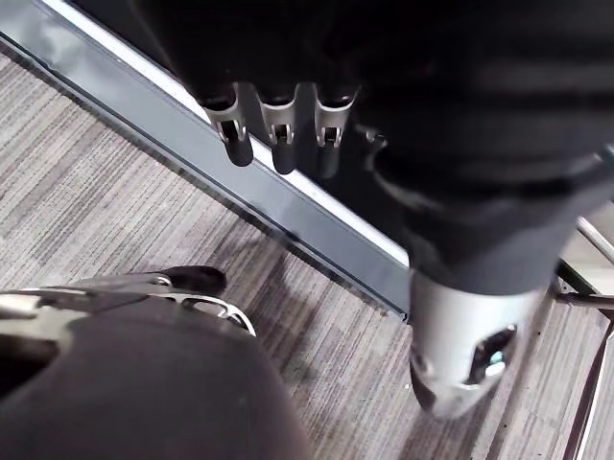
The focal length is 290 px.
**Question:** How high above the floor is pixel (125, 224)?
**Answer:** Relative to the floor, the height of pixel (125, 224) is 0.0cm.

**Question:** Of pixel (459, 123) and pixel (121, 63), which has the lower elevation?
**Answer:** The one that's lower is pixel (121, 63).

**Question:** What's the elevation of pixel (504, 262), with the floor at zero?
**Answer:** Pixel (504, 262) is 52.2cm above the floor.

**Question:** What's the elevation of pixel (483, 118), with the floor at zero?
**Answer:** Pixel (483, 118) is 53.9cm above the floor.

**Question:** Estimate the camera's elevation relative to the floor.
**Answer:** The camera is 57.8cm above the floor.

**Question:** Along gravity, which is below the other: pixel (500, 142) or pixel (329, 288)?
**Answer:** Of pixel (500, 142) and pixel (329, 288), pixel (329, 288) is lower.

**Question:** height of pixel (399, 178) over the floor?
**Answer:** Measured up from the floor, pixel (399, 178) is at 51.9cm.

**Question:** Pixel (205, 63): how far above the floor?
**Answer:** Measured up from the floor, pixel (205, 63) is at 50.1cm.

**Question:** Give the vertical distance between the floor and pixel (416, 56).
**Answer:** Relative to the floor, the height of pixel (416, 56) is 53.8cm.

